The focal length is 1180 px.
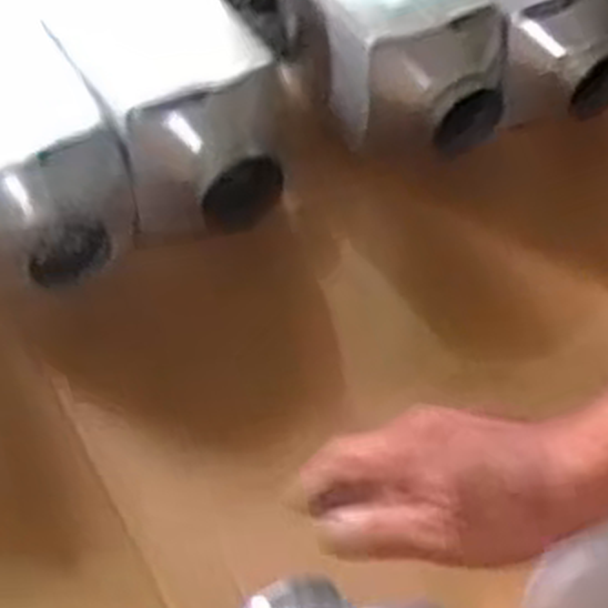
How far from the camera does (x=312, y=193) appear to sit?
102.0cm

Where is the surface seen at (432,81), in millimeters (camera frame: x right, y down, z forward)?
(108, -188, 1006)

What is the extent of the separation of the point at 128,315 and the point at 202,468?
0.453ft

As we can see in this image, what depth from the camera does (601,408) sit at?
48.9cm

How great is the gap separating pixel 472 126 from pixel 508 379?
0.239 m

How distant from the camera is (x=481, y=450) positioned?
20.85 inches

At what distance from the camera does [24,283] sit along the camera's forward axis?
0.911 meters

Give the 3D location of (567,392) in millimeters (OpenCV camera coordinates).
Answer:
(209, 70, 934)

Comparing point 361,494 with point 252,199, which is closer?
point 361,494

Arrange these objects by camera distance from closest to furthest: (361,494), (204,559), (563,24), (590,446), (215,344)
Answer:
(590,446) → (361,494) → (204,559) → (215,344) → (563,24)

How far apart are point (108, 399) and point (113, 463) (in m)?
0.052

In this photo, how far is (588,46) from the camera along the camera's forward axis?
3.459 ft

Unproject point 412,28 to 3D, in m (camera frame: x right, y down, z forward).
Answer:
(0.090, -0.230, 0.995)

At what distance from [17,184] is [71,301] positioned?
10.0 cm

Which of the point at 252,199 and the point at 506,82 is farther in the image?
the point at 506,82

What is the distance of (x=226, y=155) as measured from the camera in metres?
0.949

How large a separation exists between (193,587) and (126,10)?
0.535 meters

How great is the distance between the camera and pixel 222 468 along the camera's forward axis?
2.958 ft

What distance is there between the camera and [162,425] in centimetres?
90.9

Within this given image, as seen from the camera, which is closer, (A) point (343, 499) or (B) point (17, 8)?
(A) point (343, 499)

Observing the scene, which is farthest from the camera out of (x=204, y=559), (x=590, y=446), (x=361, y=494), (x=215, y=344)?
(x=215, y=344)

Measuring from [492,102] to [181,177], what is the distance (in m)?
0.285

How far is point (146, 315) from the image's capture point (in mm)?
944
